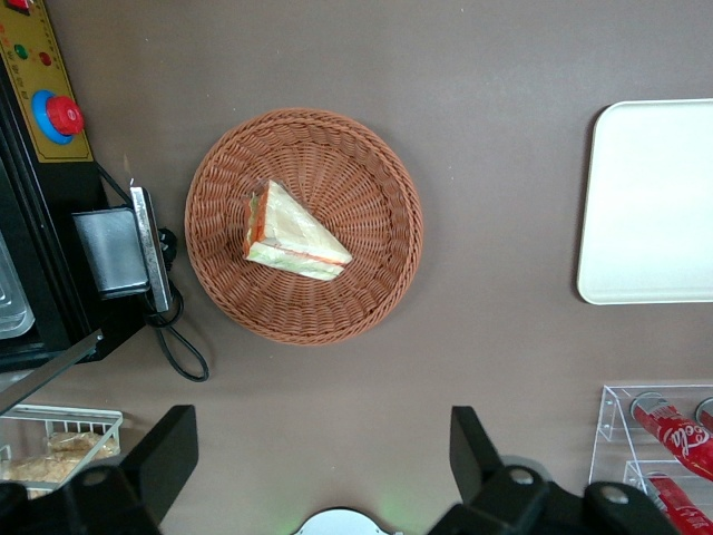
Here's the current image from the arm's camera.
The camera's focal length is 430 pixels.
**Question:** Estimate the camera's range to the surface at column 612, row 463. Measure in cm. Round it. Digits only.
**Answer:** 68

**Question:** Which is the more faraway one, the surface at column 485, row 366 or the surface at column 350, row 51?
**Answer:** surface at column 485, row 366

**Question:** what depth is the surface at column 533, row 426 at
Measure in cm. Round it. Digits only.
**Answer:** 66

